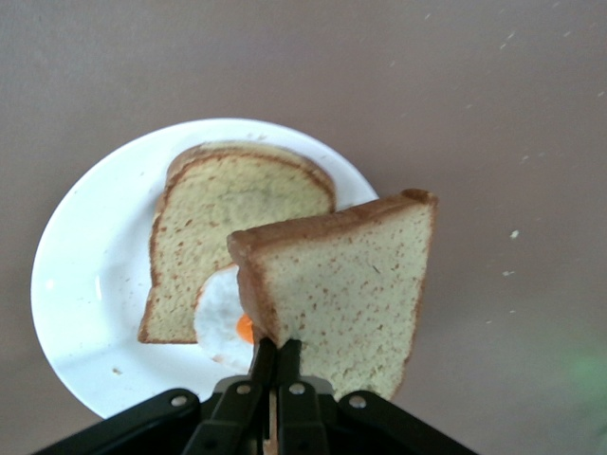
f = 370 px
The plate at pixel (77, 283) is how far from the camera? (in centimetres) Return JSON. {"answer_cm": 21.1}
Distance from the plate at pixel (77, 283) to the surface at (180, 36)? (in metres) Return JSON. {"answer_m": 0.156}
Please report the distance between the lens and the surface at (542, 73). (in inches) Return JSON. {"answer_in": 11.0}
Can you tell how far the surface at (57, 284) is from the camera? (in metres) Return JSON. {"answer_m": 0.204}
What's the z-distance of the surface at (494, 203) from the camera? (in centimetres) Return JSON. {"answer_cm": 30.3}
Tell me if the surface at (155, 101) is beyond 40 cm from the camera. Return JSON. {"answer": false}
